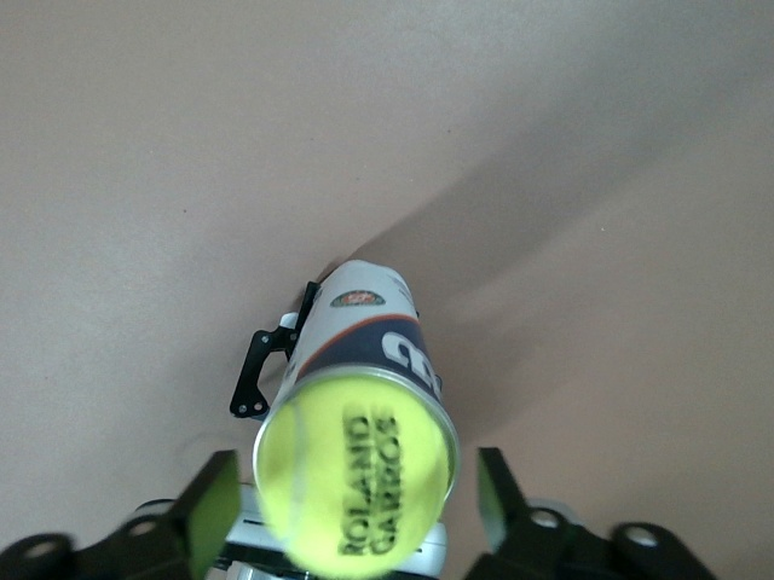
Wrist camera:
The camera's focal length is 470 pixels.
Question: What is the distance that the fingertips are from the can @ <369, 328>, in centimeters? Leave out the unit.
Answer: 5

